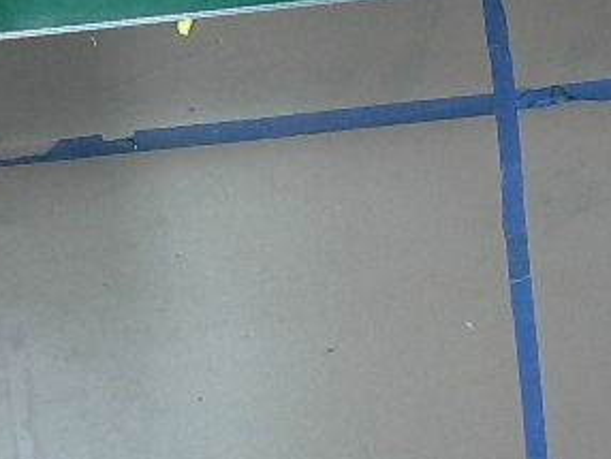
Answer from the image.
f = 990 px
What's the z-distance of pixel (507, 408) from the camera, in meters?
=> 0.481 meters
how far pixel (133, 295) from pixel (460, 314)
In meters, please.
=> 0.158 meters
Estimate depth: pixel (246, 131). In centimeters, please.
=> 47.0 centimeters
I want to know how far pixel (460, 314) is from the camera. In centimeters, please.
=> 47.6 centimeters
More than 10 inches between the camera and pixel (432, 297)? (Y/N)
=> Y
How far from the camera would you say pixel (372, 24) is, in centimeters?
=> 45.8 centimeters
